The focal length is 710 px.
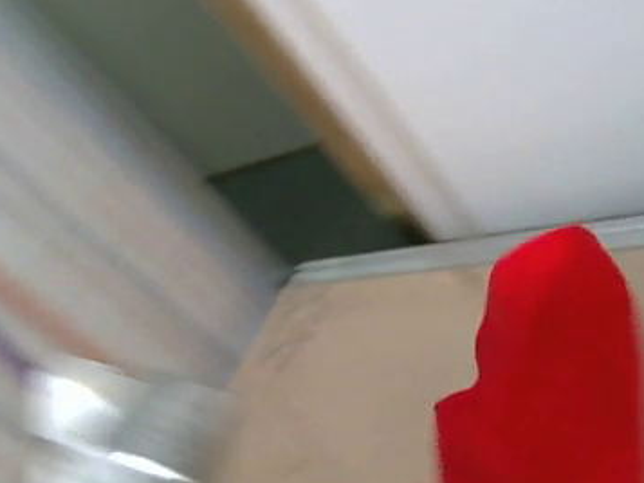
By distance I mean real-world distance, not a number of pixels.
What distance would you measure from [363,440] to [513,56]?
0.39 metres

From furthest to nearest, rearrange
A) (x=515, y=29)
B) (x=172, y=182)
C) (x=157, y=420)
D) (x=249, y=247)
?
(x=249, y=247)
(x=172, y=182)
(x=515, y=29)
(x=157, y=420)

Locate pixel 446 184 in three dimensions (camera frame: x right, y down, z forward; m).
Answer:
(0.148, -0.066, 0.848)

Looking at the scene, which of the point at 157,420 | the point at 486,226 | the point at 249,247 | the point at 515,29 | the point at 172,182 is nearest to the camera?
the point at 157,420

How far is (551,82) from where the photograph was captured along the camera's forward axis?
0.67m

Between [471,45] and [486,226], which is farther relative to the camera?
[486,226]

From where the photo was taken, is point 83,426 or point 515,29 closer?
point 83,426

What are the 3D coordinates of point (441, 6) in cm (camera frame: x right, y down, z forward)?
(10.9, -21.3, 66.2)

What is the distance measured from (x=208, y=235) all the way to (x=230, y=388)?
211 millimetres

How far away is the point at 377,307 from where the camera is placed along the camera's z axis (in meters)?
0.82

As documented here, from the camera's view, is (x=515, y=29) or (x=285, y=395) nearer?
(x=515, y=29)

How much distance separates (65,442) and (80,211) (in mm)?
753

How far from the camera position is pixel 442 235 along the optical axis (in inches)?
36.30

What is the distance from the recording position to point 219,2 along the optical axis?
781 mm

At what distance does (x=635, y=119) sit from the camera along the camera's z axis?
65.4 centimetres

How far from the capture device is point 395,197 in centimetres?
90.5

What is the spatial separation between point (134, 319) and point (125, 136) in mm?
230

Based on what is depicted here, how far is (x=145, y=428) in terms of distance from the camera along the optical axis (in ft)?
0.52

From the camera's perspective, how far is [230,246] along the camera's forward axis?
0.98 metres

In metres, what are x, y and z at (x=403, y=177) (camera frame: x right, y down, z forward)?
(0.099, -0.077, 0.874)

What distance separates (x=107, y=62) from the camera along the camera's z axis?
1.05 m

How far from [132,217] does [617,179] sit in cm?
57.7

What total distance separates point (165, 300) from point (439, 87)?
44.7 cm
